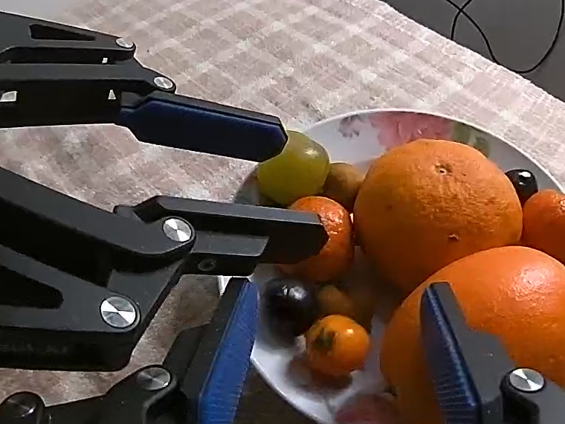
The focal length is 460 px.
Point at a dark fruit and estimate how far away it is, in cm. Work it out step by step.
Pixel: (292, 305)
Opposite edges: (284, 277), (297, 335)
Size in the image = √((297 − 284)² + (335 − 277)²) = 59 px
Real size ≈ 2.4 cm
Depth = focal length × real size / size in the image = 460 × 2.4 / 59 = 18.7 cm
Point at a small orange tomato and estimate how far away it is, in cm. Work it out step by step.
Pixel: (337, 342)
Opposite edges: (305, 345), (369, 345)
Size in the image = 369 − 305 = 64 px
Real size ≈ 2.3 cm
Depth = focal length × real size / size in the image = 460 × 2.3 / 64 = 16.5 cm
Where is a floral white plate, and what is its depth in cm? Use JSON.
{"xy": [358, 409], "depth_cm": 15.5}
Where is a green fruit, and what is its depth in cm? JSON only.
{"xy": [292, 174], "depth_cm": 20.0}
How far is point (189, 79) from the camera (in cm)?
31.7
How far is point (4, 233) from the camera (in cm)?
8.2
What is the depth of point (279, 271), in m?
0.198
